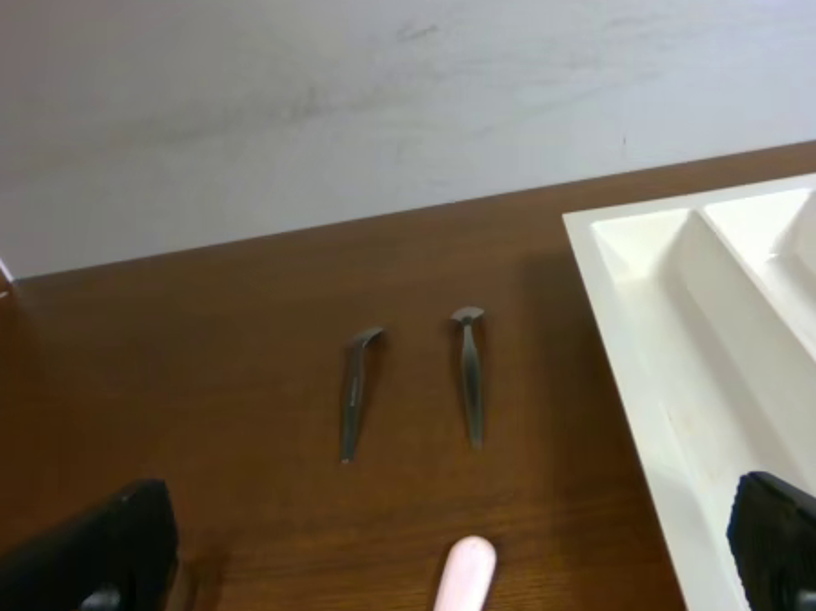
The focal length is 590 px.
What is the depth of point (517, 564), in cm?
26.2
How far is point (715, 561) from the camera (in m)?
0.19
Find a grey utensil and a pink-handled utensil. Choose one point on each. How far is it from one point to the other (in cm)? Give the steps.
Grey utensil: pixel (468, 314), depth ≈ 43.1 cm
Pink-handled utensil: pixel (468, 568), depth ≈ 25.7 cm
Difference in the image plane ≈ 10.7 cm
Depth difference = 43.1 - 25.7 = 17.4 cm
Total distance = √(difference in the image plane² + depth difference²) = √(10.7² + 17.4²) = 20.4 cm
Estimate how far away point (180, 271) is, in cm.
59.9
